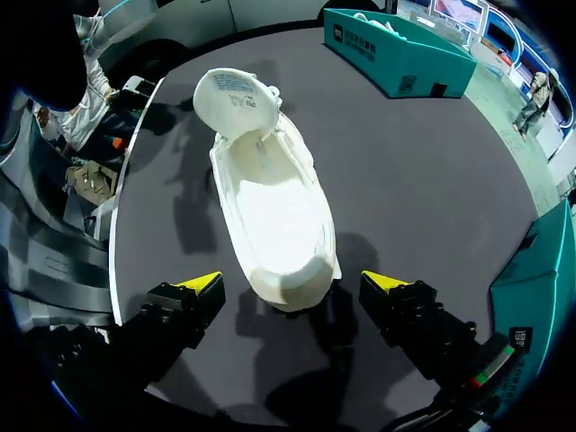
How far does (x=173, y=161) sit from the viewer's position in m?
0.303

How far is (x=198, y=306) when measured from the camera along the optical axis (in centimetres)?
7.3

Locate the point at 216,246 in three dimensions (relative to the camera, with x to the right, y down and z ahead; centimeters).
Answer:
(-9.8, 5.0, 23.0)

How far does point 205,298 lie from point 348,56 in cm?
56.3

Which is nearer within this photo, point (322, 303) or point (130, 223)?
point (322, 303)

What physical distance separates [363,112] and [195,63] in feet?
2.282

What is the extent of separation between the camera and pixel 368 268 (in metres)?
0.199

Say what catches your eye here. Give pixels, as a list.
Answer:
- tongue (236,103)

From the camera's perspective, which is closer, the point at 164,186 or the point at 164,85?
the point at 164,186

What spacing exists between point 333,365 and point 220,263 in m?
0.188

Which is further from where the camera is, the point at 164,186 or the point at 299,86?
the point at 299,86

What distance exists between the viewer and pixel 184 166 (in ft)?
0.957

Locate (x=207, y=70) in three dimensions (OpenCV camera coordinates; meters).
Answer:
(-0.278, -0.447, 0.461)

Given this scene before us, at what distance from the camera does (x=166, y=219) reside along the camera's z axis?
0.840 feet

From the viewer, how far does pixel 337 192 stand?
241 millimetres

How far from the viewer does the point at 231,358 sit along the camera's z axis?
17.1cm

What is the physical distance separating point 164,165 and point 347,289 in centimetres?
37.3

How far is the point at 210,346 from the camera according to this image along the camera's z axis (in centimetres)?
17.9
